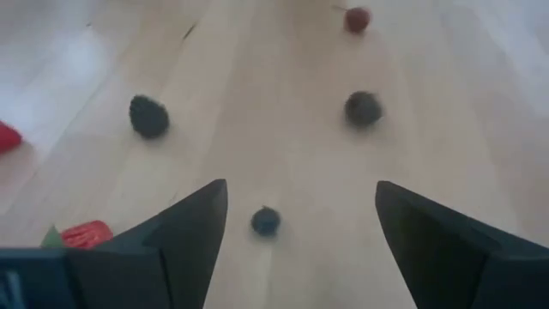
### Estimate the true distance between the spot at <62, 69> and the small dark berry at pixel <265, 221>. Tell me briefly.
Roughly 0.196m in a straight line.

### Along the viewing direction, how far away is the spot at <62, 69>? Tell me briefly.
Looks like 0.210m.

### The small dark berry at pixel <265, 221> closer than the spot at <468, 265>? (Y/N)
N

### From where this photo was taken, how far away is the spot at <463, 211>? Tell me briefly.
About 0.161m from the camera.

### Is the spot at <117, 87> less than 0.1m from the camera? (Y/N)
N

### Say the depth of the spot at <472, 207>. Tell me briefly.
I'd say 0.163m.

### Could you estimate how far the spot at <226, 166> is from the camera? Tell me briefly.
Its depth is about 0.169m.

